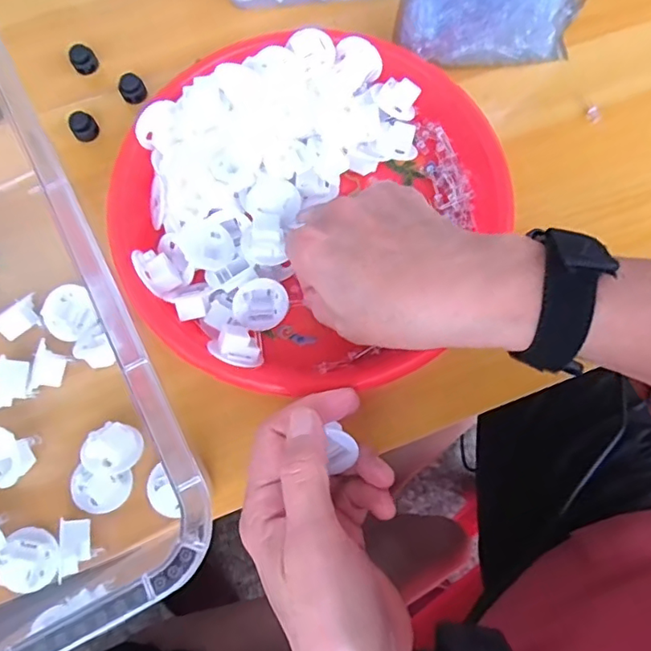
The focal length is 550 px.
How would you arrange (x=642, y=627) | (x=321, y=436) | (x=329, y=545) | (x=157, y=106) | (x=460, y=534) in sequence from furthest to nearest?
(x=460, y=534) > (x=157, y=106) > (x=642, y=627) > (x=321, y=436) > (x=329, y=545)

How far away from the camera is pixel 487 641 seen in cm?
25.2

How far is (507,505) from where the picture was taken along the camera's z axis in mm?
485

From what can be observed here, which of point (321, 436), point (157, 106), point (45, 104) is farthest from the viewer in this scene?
point (45, 104)

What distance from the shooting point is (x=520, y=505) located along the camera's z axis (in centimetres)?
47.9

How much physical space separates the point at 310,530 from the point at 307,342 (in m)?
0.140

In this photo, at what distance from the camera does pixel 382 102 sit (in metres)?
0.356

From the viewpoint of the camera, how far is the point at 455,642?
0.253m

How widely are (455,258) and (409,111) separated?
173 mm

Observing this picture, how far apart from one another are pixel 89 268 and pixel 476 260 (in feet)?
0.500

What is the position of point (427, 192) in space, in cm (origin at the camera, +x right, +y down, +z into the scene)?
(6.7, -8.7, 35.9)

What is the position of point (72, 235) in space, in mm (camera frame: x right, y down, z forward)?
(-94, -33, 204)

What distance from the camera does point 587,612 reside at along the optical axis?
30.9 cm

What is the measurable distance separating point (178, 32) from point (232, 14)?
42mm

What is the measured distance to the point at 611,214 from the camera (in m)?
0.358

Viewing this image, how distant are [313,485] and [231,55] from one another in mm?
291

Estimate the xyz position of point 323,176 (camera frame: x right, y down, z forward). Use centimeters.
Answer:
(-0.1, -9.4, 34.5)

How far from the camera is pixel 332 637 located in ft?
0.686

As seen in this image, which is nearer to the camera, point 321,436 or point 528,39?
point 321,436

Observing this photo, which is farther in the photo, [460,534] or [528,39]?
[460,534]

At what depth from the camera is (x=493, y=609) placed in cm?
35.4

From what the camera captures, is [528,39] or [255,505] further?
[528,39]

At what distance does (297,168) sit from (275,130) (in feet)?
0.087
